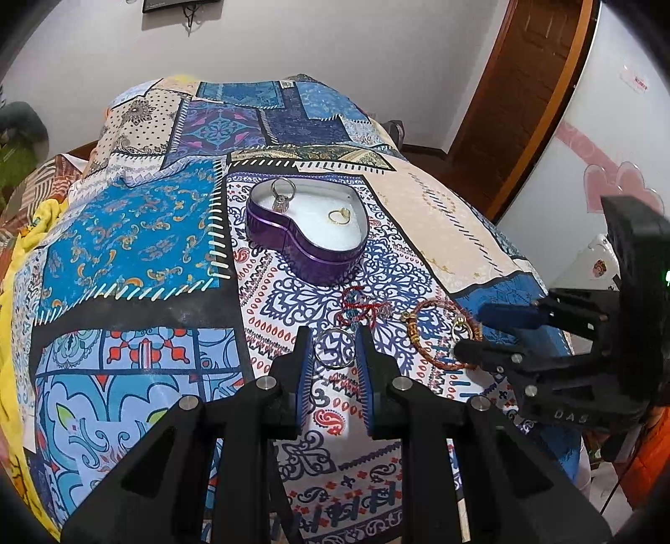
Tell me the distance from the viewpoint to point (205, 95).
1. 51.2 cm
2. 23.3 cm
1. 51.2 cm

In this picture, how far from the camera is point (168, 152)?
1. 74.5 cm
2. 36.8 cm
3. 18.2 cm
2. 36.8 cm

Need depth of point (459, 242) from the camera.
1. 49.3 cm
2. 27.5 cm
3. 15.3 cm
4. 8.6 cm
2. 27.5 cm

